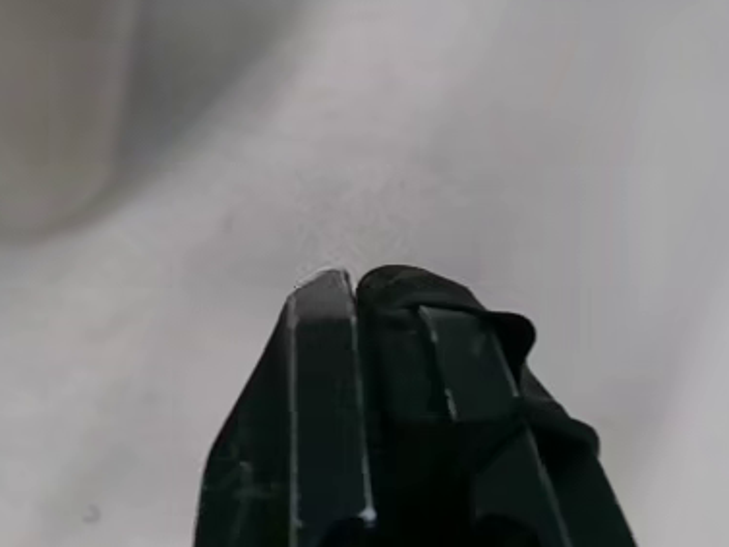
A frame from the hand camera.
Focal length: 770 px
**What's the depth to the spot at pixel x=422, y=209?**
From the viewpoint of this photo, the spot at pixel x=422, y=209 is 0.185 meters away.

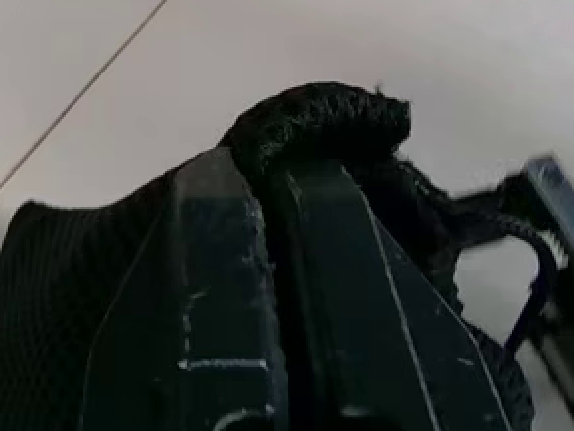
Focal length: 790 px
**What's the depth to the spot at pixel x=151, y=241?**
From the viewpoint of this photo, the spot at pixel x=151, y=241 is 0.071 meters away.

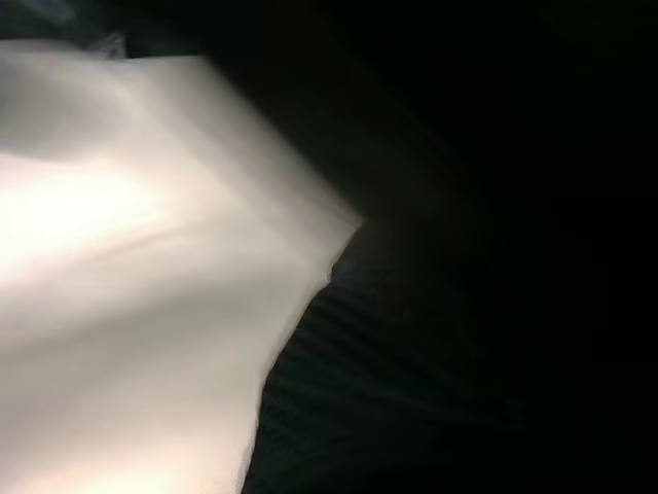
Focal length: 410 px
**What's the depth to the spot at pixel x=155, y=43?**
From the viewpoint of this photo, the spot at pixel x=155, y=43 is 0.119 meters away.

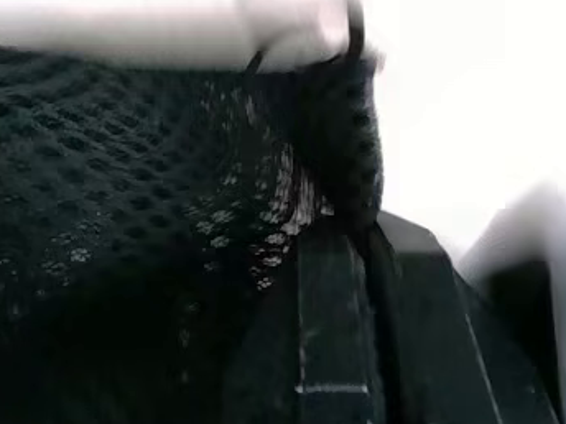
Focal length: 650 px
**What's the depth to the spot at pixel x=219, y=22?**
From the viewpoint of this photo, the spot at pixel x=219, y=22 is 0.228 meters away.

